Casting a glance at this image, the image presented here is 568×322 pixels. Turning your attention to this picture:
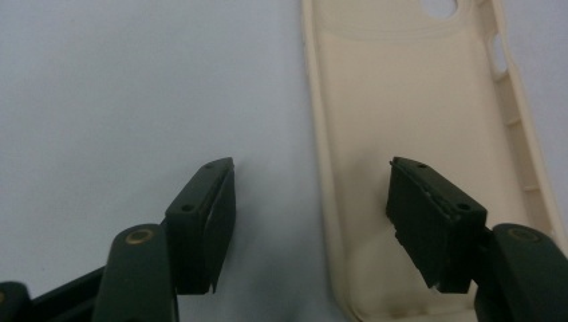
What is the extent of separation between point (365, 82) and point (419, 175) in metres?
0.057

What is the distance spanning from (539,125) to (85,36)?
19.5cm

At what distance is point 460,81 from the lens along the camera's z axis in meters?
0.124

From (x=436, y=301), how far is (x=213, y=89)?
11.1 centimetres

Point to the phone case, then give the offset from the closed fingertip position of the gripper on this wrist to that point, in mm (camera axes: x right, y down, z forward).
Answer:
(417, 101), offset (46, -33, 8)

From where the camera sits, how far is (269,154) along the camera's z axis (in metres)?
0.114

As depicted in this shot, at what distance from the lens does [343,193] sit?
0.368 ft

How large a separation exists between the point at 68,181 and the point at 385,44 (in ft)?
0.455

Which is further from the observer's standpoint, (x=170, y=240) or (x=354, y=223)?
(x=354, y=223)

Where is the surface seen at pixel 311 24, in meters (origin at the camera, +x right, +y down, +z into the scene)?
(0.012, -0.059, 0.126)

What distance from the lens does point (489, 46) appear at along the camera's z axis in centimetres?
12.8

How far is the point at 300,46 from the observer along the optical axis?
4.89 inches

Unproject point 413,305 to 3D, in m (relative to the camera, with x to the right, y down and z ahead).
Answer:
(0.047, 0.052, 0.104)

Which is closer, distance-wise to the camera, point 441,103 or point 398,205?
point 398,205

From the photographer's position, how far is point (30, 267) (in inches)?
4.01

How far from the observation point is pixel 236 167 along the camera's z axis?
0.112 meters

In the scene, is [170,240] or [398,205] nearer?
[170,240]

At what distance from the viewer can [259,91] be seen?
119 millimetres
